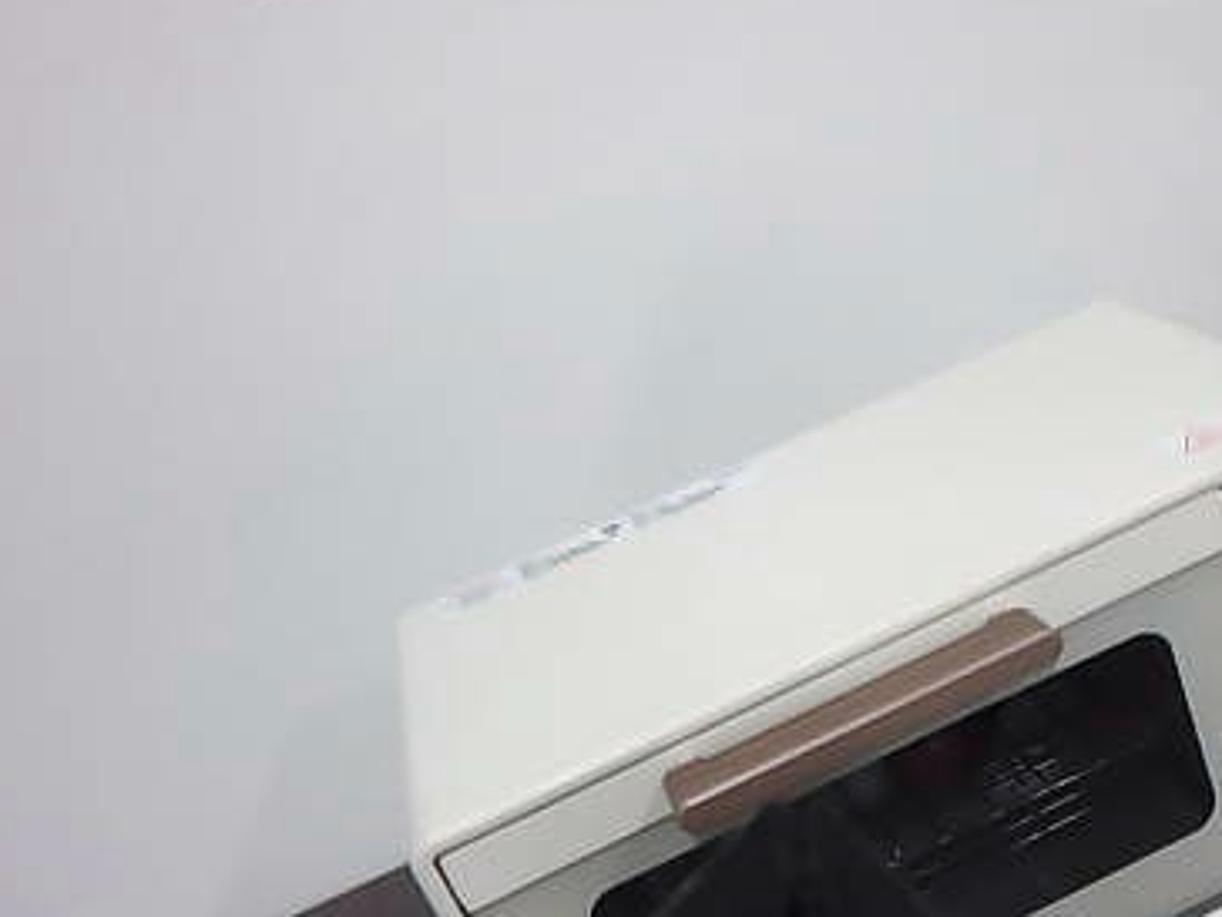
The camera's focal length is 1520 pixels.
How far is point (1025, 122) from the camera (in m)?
0.874
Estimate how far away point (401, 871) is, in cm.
90.0
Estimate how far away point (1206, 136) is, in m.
0.905
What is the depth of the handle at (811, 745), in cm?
47.8
